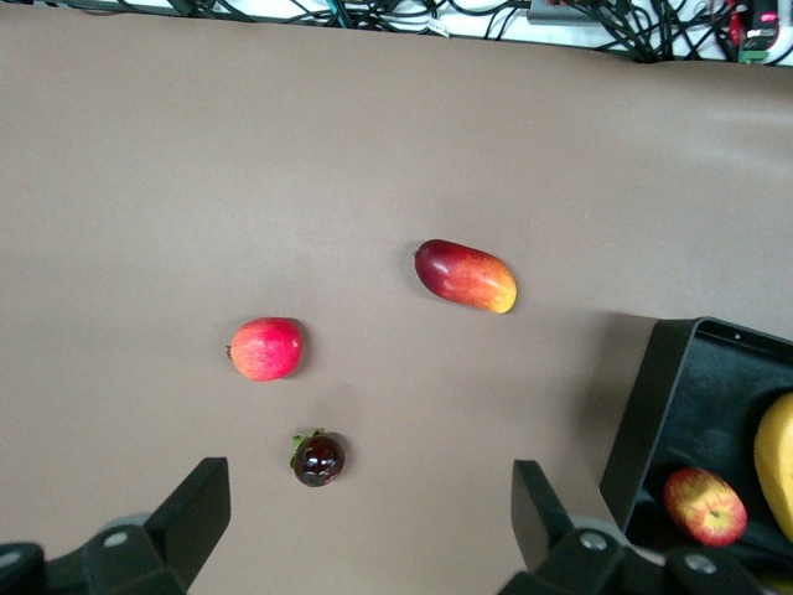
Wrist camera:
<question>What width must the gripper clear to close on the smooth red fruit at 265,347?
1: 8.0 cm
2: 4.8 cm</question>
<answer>1</answer>
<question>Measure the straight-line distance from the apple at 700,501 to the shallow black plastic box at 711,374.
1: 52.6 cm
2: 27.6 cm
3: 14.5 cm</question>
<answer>3</answer>
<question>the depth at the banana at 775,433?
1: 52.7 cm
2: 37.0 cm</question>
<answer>1</answer>
